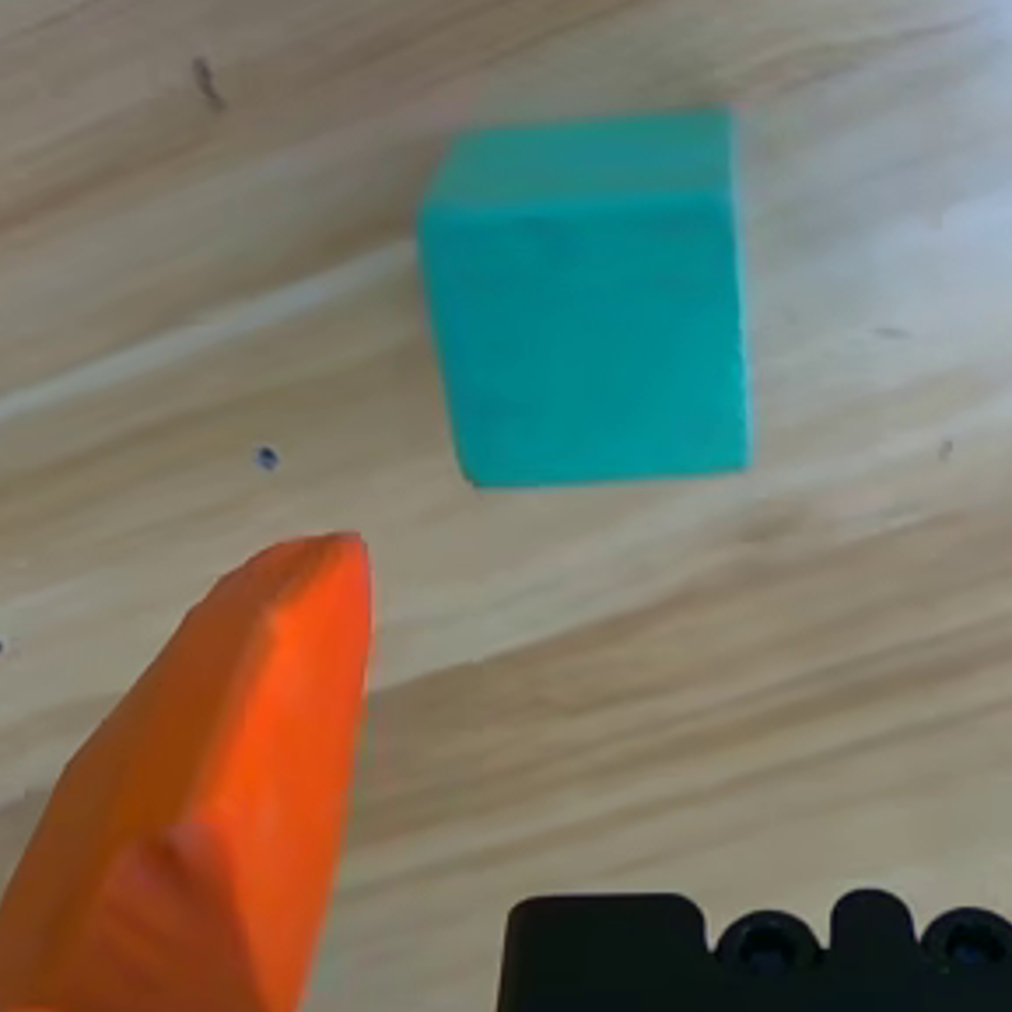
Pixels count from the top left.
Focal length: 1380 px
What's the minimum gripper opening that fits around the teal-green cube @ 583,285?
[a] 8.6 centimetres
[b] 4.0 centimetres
[b] 4.0 centimetres
